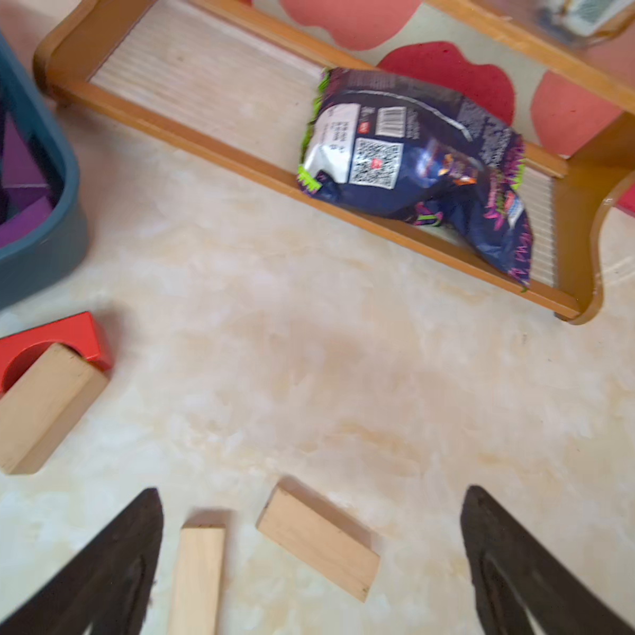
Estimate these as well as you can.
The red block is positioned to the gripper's left.
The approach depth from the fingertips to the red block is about 4 inches.
